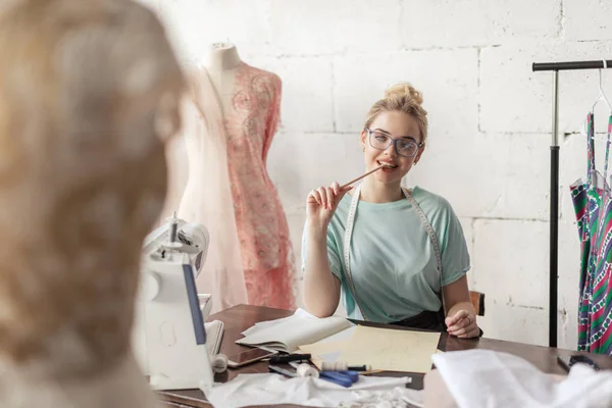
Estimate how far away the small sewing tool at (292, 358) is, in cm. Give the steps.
Edge pixels: (268, 361), (311, 356)
Actual span across the view ≈ 9.2 cm
Span in the image = √((311 - 268)² + (361 - 356)²) = 43 px
Focal length ≈ 680 px
Depth = focal length × actual span / span in the image = 680 × 9.2 / 43 = 145.5 cm
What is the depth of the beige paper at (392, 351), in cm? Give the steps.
Edge pixels: (345, 341), (437, 350)
Actual span across the view ≈ 20.7 cm
Span in the image = √((437 - 345)² + (350 - 341)²) = 92 px
Depth = focal length × actual span / span in the image = 680 × 20.7 / 92 = 153.0 cm
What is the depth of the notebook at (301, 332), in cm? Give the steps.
Edge pixels: (235, 342), (352, 324)
Actual span across the view ≈ 28.3 cm
Span in the image = √((352 - 235)² + (342 - 324)²) = 118 px
Depth = focal length × actual span / span in the image = 680 × 28.3 / 118 = 163.1 cm
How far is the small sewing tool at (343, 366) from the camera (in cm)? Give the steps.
Edge pixels: (320, 365), (371, 368)
Actual span across the view ≈ 10.4 cm
Span in the image = √((371 - 320)² + (368 - 365)²) = 51 px
Depth = focal length × actual span / span in the image = 680 × 10.4 / 51 = 138.7 cm
